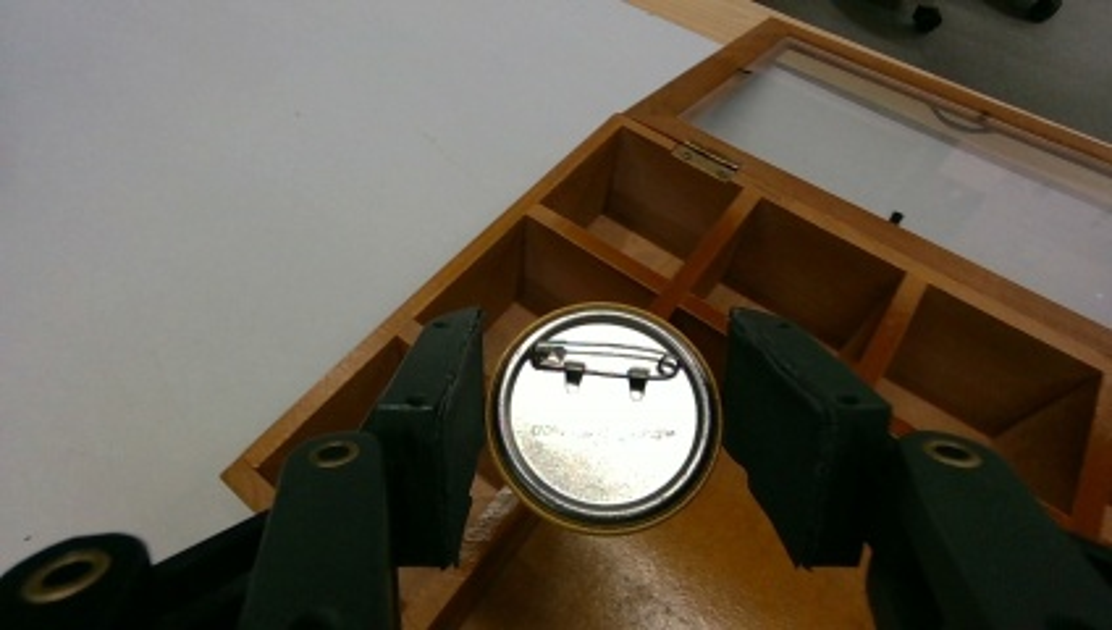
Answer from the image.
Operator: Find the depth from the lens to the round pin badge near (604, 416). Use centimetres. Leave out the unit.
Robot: 9
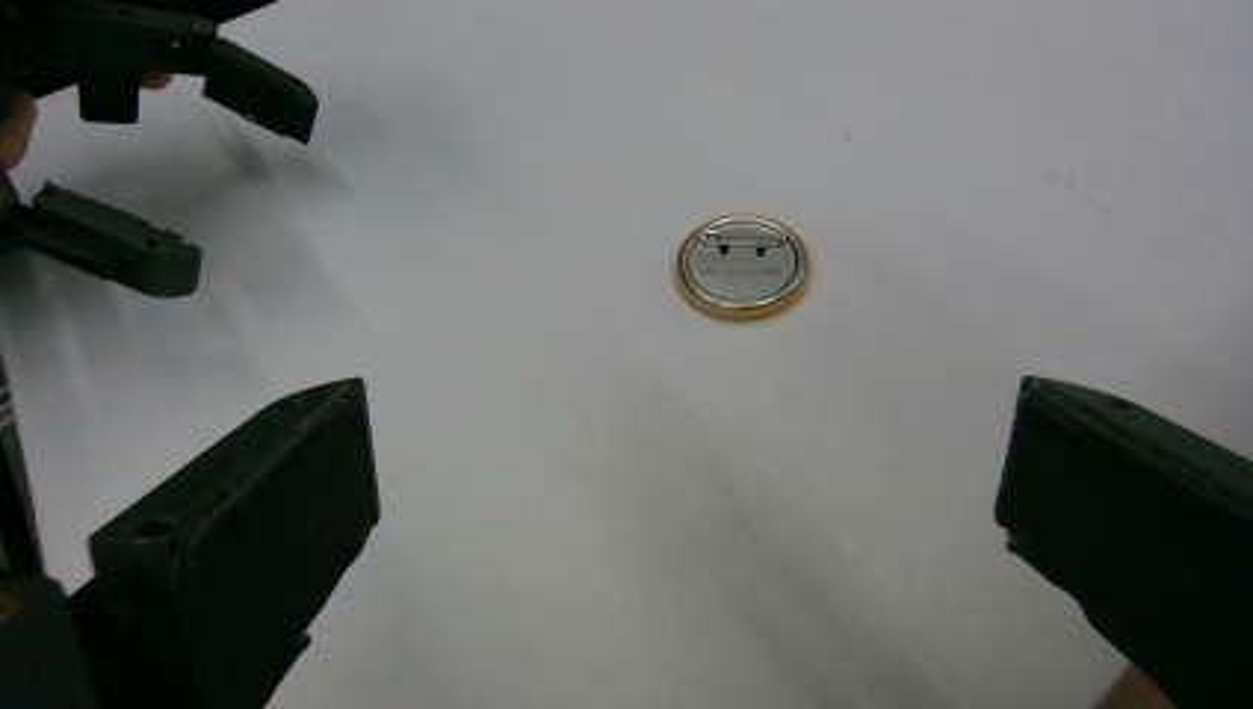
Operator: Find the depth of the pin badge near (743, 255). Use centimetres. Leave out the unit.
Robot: 22
